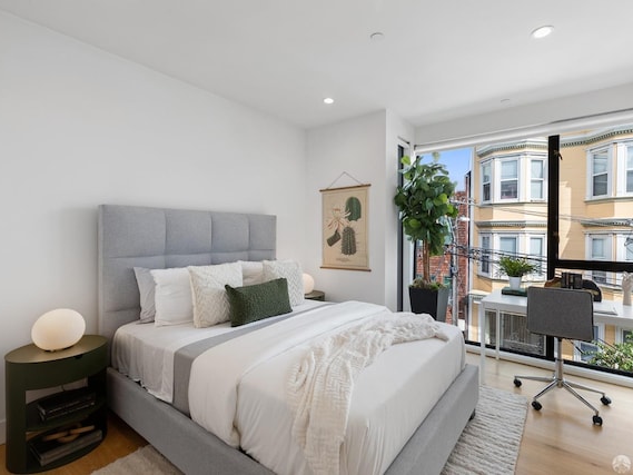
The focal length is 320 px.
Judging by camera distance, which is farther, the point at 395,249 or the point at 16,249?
the point at 395,249

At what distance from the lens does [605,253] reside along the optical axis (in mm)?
2962

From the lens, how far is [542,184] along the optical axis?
3.29 metres

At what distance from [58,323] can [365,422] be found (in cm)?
192

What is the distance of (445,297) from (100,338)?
3.22 m

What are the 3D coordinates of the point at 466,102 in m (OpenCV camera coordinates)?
(1.59, -1.42, 3.32)

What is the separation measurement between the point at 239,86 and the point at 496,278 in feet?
11.3

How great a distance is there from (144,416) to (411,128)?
390cm

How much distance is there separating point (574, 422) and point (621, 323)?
2.68ft

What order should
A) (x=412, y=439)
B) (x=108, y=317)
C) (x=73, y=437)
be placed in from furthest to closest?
(x=108, y=317) > (x=73, y=437) > (x=412, y=439)

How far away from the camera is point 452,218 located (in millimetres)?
3816

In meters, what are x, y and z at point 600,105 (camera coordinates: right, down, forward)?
(2.67, -1.25, 2.90)

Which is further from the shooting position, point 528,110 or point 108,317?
point 528,110

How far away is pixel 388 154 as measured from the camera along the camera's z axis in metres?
3.59

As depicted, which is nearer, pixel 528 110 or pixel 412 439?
pixel 412 439

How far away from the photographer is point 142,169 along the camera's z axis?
275 cm

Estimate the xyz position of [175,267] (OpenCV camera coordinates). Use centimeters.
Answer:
(-119, 25, 279)

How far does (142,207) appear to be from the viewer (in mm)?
2617

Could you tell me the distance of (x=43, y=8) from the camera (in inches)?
82.3

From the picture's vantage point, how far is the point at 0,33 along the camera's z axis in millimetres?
2109

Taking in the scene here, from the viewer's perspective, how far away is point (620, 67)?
252 centimetres

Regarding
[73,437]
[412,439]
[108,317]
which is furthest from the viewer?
[108,317]

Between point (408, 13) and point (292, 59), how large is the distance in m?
0.97
